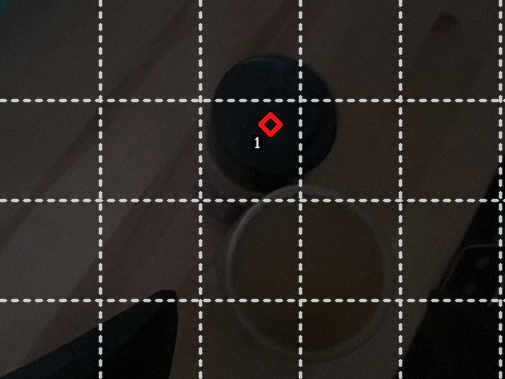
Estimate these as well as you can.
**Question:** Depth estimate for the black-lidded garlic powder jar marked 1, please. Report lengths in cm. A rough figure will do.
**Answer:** About 14 centimetres

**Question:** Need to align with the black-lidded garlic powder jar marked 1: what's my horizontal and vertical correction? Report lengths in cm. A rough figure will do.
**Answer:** 1 centimetre left; 4 centimetres up

